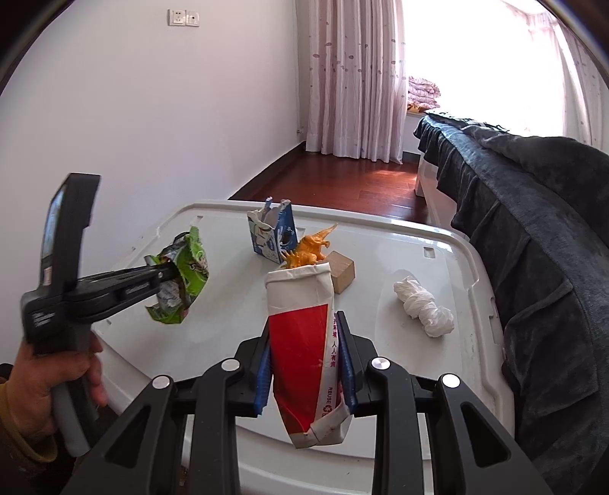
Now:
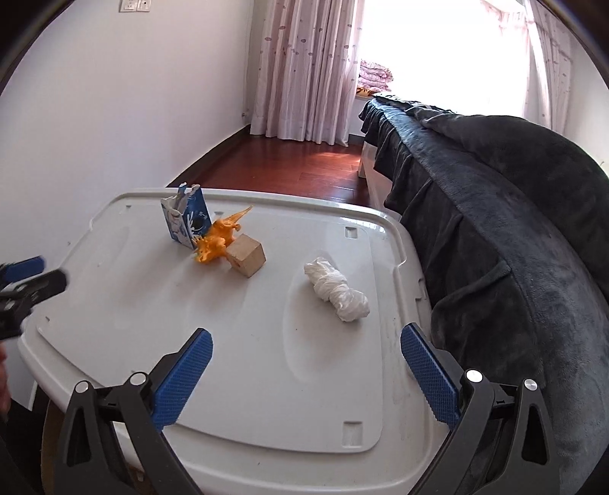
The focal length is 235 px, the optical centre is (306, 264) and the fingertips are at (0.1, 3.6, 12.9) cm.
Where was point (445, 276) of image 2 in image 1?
[514, 295]
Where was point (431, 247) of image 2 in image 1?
[500, 268]
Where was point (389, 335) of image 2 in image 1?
[467, 350]
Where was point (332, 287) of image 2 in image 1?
[422, 305]
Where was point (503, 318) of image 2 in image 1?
[565, 331]
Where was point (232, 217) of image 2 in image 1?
[319, 234]
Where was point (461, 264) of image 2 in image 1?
[529, 283]
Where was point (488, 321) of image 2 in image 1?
[552, 335]
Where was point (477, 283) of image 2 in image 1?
[544, 301]
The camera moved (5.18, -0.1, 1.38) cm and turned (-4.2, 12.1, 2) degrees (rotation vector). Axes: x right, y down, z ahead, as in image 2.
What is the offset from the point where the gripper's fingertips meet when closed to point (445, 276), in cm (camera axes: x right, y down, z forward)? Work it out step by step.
Same point in image 1: (514, 295)
Lens distortion: too large to triangulate
Depth by eye ≈ 27.1 cm
Right of the camera ≈ 18.2 cm
Down from the camera ≈ 1.5 cm
Offset = (right, down, depth) - fingertips = (18.2, 1.5, 27.1) - (0.1, 3.6, 12.9) = (18.1, -2.1, 14.2) cm
Is that point where the fingertips would close? no
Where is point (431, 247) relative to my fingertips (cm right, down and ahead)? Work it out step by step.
Same point in image 1: (500, 268)
Lens distortion: too large to triangulate
Depth by eye ≈ 30.9 cm
Right of the camera ≈ 18.2 cm
Down from the camera ≈ -2.6 cm
Offset = (right, down, depth) - fingertips = (18.2, -2.6, 30.9) - (0.1, 3.6, 12.9) = (18.1, -6.2, 18.0) cm
Is that point where the fingertips would close? no
